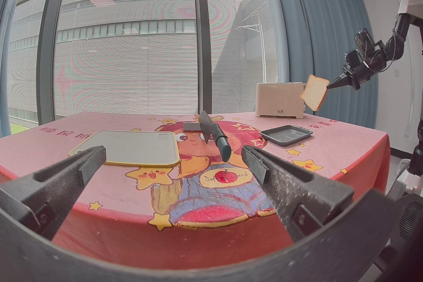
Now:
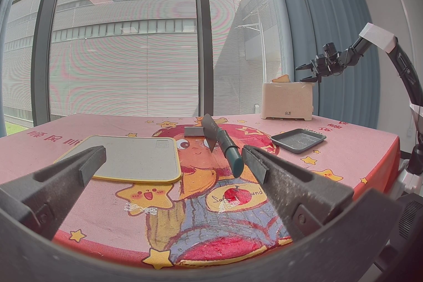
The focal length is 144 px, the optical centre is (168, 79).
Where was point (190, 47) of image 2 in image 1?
[190, 47]
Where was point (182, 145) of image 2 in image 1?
[181, 138]
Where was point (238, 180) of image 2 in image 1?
[227, 165]
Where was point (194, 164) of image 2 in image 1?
[191, 152]
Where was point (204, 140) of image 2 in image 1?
[201, 134]
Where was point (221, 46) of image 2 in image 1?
[221, 47]
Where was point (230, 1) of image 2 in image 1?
[228, 4]
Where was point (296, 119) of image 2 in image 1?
[288, 117]
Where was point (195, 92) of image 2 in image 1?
[194, 91]
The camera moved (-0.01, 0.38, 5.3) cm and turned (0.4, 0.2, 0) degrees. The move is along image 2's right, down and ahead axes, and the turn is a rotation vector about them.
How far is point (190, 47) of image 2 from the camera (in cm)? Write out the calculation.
In image 1: (190, 47)
Lens distortion: small
With the camera's turn undone = (190, 47) rotated by (-0.4, -0.2, 0) degrees = (189, 48)
Parallax in x = 189 - 190 = -1 px, too small to triangulate
Estimated depth ~ 104.2 cm
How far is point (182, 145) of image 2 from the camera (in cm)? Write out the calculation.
In image 1: (181, 138)
Lens distortion: small
With the camera's turn undone = (181, 138) rotated by (-0.4, -0.2, 0) degrees = (181, 139)
Parallax in y = 139 - 145 = -6 px, too small to triangulate
Estimated depth ~ 36.2 cm
